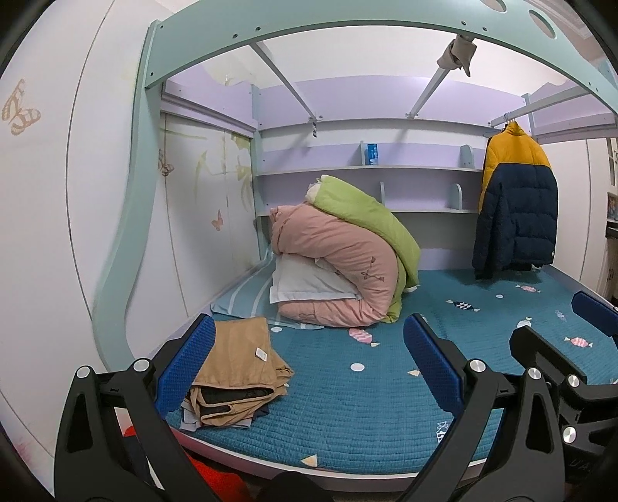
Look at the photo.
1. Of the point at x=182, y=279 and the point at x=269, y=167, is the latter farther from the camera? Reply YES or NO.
YES
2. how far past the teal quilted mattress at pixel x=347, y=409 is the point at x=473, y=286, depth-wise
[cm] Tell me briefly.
55.7 cm behind.
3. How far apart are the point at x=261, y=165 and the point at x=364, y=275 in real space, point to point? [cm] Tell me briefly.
98.3 cm
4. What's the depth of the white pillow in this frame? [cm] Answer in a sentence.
Its depth is about 92.0 cm.
